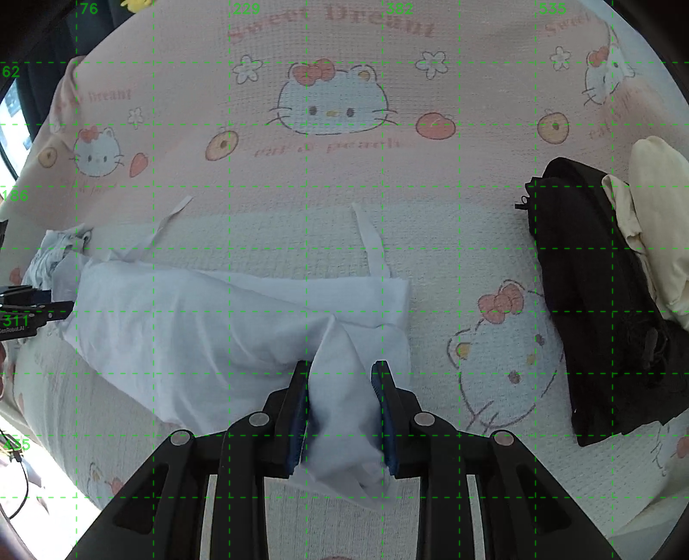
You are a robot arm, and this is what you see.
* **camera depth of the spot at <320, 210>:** 27 cm
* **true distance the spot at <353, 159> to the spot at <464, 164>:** 15 cm
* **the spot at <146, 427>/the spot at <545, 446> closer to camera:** The spot at <545, 446>
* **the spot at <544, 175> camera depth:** 20 cm
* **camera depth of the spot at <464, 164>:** 30 cm
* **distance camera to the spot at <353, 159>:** 31 cm
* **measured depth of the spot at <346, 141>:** 34 cm
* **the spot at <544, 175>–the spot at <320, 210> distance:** 25 cm
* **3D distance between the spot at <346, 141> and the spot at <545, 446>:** 43 cm
